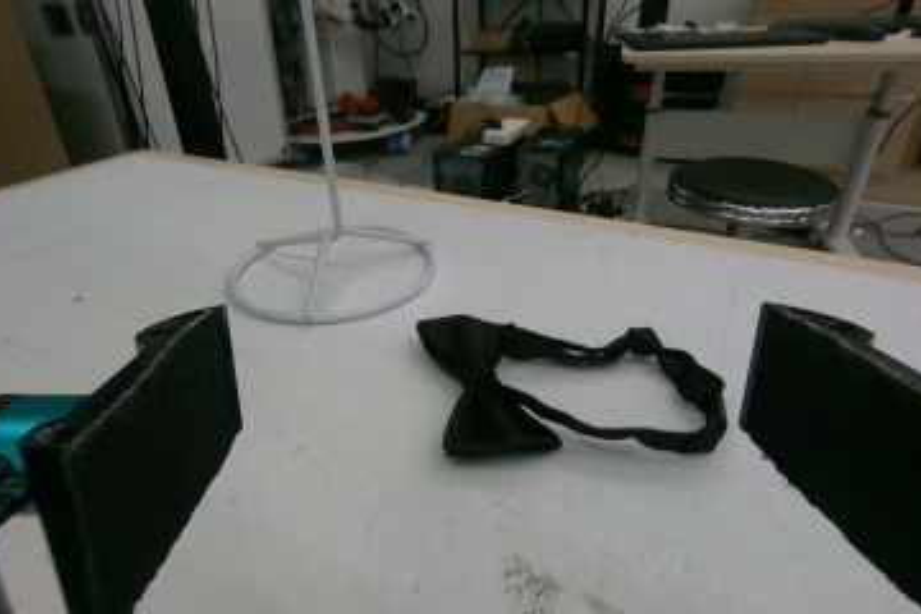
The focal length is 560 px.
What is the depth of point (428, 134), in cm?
320.7
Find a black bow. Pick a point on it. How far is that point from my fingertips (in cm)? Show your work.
Where the fingertips would meet: at (472, 339), depth ≈ 11.2 cm
Black bow: at (492, 428), depth ≈ 22.3 cm
Forward = object depth - fingertip depth = 22.3 - 11.2 = 11.1 cm
Right of the fingertips ≈ 1.7 cm
Down from the fingertips ≈ 4.2 cm
Distance = sqrt(forward^2 + right^2 + down^2) = sqrt(11.1^2 + 1.7^2 + 4.2^2) = 12.0 cm
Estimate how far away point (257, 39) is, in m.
2.385
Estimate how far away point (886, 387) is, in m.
0.069
